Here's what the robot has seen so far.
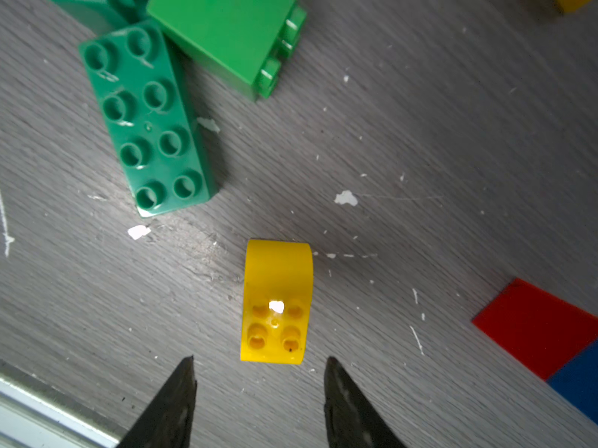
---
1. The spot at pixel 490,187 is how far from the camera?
13.1 cm
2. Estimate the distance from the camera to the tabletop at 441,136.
12.2 cm
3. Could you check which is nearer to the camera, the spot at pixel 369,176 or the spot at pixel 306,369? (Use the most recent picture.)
The spot at pixel 369,176
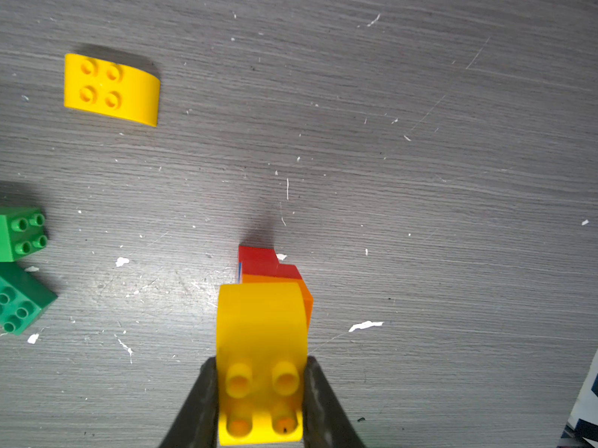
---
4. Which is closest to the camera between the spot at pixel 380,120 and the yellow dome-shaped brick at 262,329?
The yellow dome-shaped brick at 262,329
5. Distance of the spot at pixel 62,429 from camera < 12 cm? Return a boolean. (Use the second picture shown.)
False
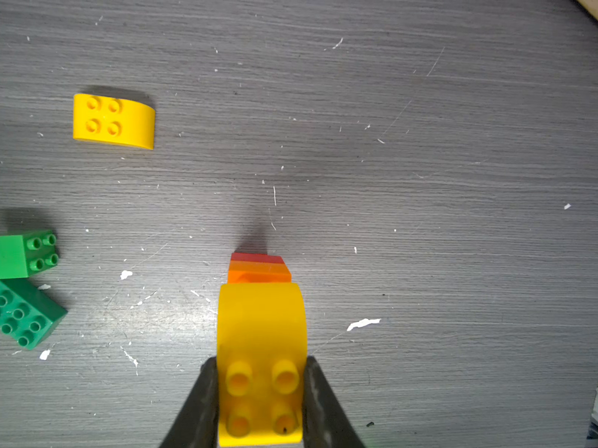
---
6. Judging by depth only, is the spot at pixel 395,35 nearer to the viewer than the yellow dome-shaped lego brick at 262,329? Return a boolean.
False
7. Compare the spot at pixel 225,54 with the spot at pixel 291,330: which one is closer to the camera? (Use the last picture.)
The spot at pixel 291,330
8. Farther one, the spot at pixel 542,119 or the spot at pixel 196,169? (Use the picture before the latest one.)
The spot at pixel 542,119
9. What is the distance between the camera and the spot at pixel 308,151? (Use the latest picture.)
23.1 cm
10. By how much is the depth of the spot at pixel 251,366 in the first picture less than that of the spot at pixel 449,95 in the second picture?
8.6 cm
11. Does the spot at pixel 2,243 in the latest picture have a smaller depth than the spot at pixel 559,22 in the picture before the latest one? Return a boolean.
True
